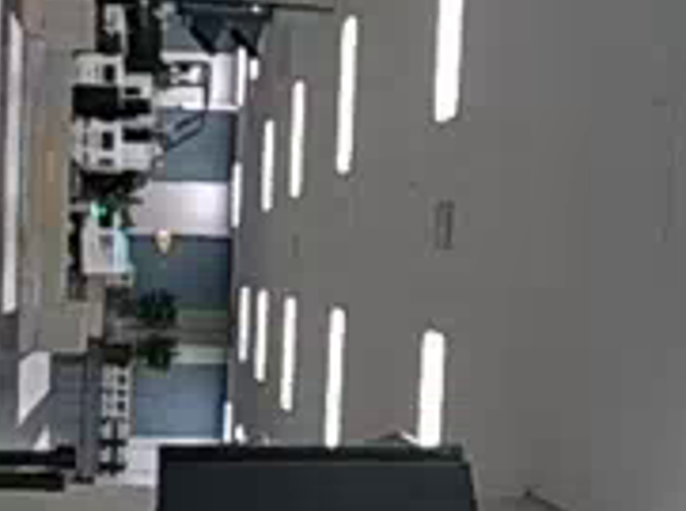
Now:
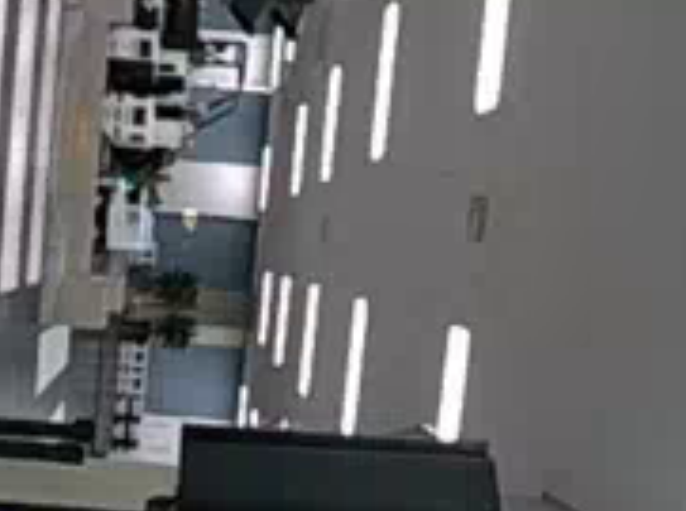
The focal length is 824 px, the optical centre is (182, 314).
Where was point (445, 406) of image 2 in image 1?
[425, 413]
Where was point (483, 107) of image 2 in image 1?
[442, 115]
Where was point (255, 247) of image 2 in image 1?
[231, 265]
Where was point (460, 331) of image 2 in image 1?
[434, 337]
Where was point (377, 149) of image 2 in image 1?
[343, 161]
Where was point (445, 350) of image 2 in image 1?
[421, 356]
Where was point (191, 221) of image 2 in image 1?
[165, 242]
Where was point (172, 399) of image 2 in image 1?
[157, 420]
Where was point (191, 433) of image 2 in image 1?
[168, 454]
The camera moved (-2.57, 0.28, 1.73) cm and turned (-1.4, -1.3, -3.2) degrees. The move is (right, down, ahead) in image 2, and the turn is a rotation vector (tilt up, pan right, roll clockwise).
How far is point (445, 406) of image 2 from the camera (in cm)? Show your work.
Match in image 1: (425, 413)
Lens distortion: small
Without the rotation = (425, 413) rotated by (1.4, 1.3, 3.2) degrees = (439, 407)
Parallax in x = 439 − 445 = -6 px, too small to triangulate
Depth ≈ 458.8 cm
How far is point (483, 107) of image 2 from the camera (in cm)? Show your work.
Match in image 1: (442, 115)
Lens distortion: small
Without the rotation = (442, 115) rotated by (1.4, 1.3, 3.2) degrees = (476, 108)
Parallax in x = 476 − 483 = -7 px, too small to triangulate
Depth ≈ 443.1 cm
